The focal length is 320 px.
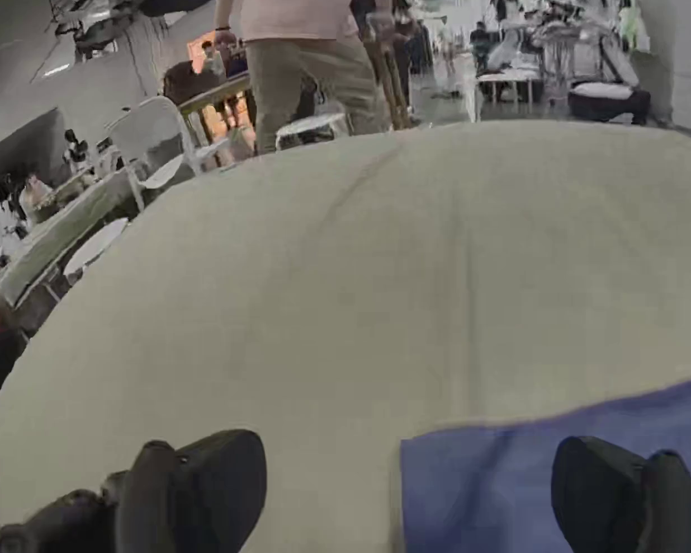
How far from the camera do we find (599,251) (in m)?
0.222

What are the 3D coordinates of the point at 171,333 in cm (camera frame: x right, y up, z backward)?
(-18.7, -5.6, -30.9)

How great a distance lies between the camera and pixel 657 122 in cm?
170.4

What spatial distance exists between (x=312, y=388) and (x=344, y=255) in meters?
0.149

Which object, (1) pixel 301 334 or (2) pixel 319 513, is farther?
(1) pixel 301 334

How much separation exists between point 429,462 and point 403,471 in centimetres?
1.5

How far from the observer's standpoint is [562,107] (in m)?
2.358

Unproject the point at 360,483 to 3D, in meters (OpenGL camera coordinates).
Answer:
(0.004, -0.110, -0.148)

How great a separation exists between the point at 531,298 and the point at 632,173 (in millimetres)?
331

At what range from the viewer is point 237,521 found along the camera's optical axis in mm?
72

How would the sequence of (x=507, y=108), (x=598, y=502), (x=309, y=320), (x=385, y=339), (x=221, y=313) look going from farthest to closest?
(x=507, y=108)
(x=221, y=313)
(x=309, y=320)
(x=385, y=339)
(x=598, y=502)

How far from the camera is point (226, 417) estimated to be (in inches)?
8.18

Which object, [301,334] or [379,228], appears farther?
[379,228]

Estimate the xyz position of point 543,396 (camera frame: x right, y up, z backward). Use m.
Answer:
(0.112, -0.070, -0.150)

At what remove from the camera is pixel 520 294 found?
0.214 m

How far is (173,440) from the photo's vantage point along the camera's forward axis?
0.666 ft

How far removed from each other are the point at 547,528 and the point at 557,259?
0.212 meters

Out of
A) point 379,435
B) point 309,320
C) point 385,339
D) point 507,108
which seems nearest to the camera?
point 379,435

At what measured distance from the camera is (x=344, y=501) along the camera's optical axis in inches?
5.58

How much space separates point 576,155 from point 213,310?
1.789 ft

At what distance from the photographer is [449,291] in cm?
23.9

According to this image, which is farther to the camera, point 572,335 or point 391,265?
point 391,265

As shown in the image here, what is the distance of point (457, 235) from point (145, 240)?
616mm
